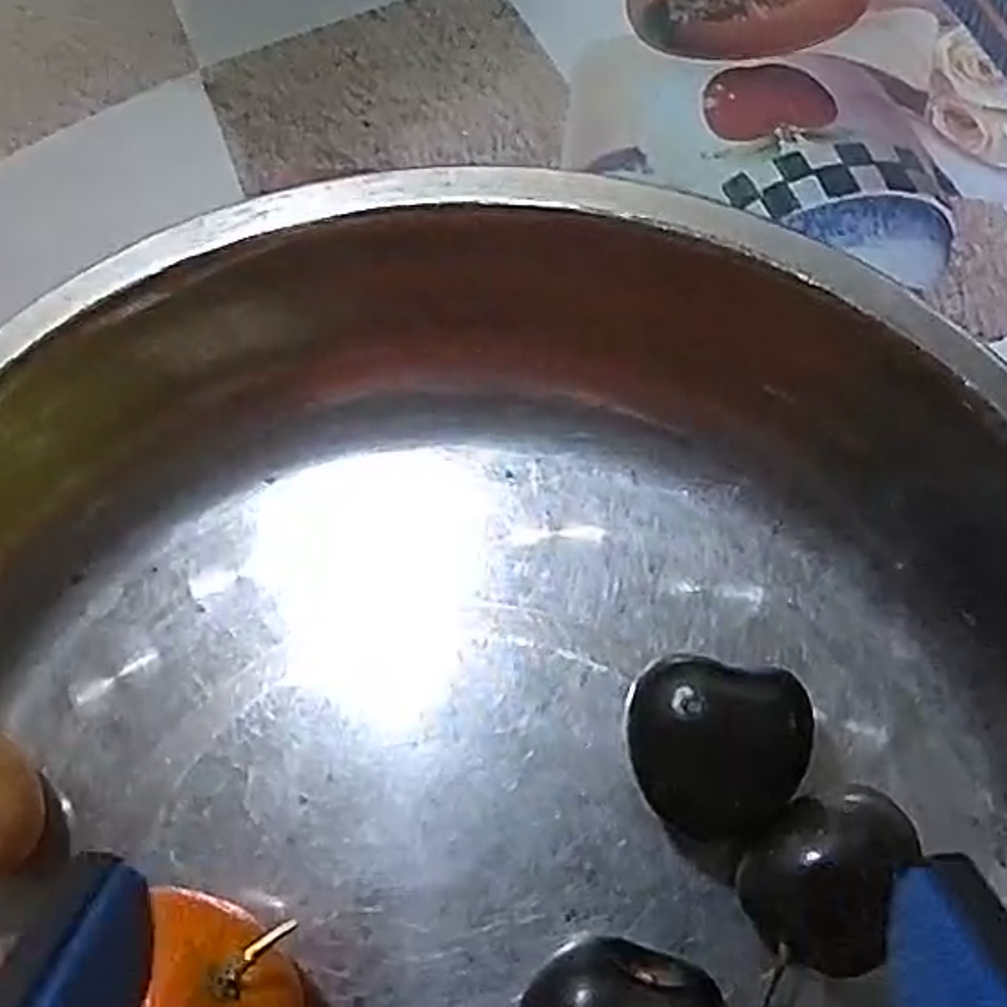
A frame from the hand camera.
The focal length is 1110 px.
the dark cherry located at (715, 737), width
Approx. 25 millimeters.

Using depth, how far is the steel bowl located at (312, 532) from the dark cherry located at (715, 737)?
Approx. 74 millimeters.

quick check: the dark cherry located at (715, 737) or the steel bowl closer to cam?
The dark cherry.

